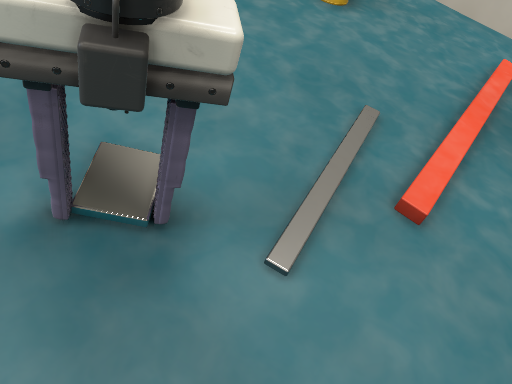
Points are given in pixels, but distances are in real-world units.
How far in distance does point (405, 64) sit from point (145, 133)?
0.463 meters

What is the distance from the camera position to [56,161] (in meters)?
0.283

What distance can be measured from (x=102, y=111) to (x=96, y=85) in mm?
232

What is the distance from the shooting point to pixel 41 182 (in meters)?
0.350

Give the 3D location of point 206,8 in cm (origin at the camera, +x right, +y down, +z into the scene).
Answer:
(-2.7, -9.9, 23.2)

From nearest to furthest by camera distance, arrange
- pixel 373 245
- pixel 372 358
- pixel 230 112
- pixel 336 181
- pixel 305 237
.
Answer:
pixel 372 358 → pixel 305 237 → pixel 373 245 → pixel 336 181 → pixel 230 112

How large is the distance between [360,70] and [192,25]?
465 mm

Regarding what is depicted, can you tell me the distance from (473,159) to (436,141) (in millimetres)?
50

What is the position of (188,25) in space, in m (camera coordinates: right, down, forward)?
(-0.034, -0.084, 0.218)

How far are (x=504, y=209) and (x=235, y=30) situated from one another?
1.336 feet

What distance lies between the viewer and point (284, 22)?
68.1 centimetres

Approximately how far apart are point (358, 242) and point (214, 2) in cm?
24.7

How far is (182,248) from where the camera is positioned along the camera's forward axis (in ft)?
1.120

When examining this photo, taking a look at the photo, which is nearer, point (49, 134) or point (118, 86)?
point (118, 86)

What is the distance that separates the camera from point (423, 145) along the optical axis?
537 mm

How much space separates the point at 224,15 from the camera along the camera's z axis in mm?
231

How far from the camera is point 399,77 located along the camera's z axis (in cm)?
65.1

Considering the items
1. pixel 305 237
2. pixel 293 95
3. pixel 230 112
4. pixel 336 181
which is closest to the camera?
pixel 305 237

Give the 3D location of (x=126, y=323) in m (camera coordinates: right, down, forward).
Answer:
(-0.087, 0.088, 0.289)

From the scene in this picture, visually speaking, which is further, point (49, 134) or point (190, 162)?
point (190, 162)

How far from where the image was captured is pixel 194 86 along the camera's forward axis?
0.244 m

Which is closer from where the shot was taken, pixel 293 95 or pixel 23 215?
pixel 23 215

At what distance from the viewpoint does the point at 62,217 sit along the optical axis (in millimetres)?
325
